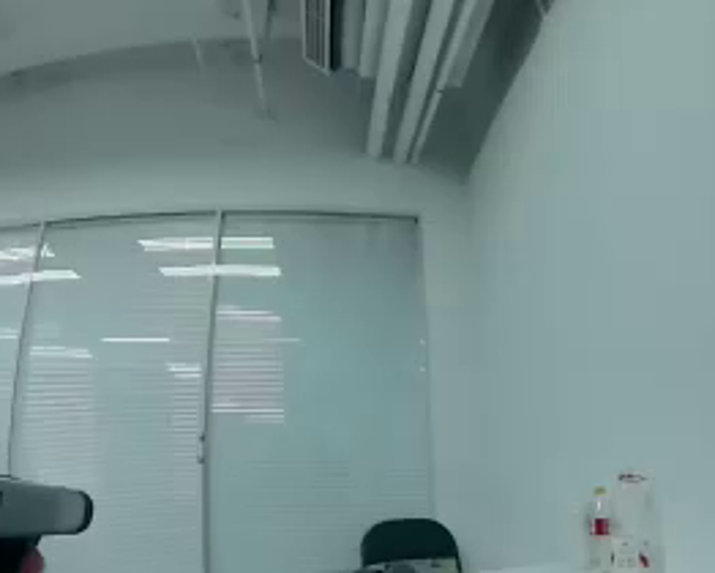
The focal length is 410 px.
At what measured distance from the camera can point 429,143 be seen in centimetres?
248.7

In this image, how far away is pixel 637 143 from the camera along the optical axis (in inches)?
36.67

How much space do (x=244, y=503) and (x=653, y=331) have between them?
177.6cm

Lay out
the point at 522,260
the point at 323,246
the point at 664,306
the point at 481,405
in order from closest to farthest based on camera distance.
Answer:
the point at 664,306 → the point at 522,260 → the point at 481,405 → the point at 323,246

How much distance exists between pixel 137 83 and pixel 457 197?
87.59 inches

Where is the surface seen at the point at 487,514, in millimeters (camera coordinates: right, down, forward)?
(601, 1050, 1661)

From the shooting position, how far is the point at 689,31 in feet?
2.38

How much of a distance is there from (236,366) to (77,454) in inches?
37.18

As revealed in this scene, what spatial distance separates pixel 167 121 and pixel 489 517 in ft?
9.41

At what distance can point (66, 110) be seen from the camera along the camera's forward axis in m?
2.50

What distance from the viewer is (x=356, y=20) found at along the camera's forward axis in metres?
1.75

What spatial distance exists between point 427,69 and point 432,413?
1612 millimetres

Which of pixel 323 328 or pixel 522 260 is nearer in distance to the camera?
pixel 522 260

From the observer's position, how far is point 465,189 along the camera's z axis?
2.38 meters

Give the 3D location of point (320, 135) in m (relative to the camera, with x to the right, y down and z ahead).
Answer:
(-0.223, -0.907, 2.464)

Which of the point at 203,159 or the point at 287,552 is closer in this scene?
the point at 287,552

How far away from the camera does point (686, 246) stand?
75.5 centimetres

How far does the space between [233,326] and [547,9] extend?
6.411 feet

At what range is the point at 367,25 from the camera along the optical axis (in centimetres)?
171.3

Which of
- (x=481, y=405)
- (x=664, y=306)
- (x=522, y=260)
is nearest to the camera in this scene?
(x=664, y=306)

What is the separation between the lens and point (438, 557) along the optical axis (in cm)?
154.7

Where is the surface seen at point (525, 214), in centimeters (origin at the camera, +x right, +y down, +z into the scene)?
(66.4, -30.5, 158.7)

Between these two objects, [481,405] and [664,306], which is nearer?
[664,306]
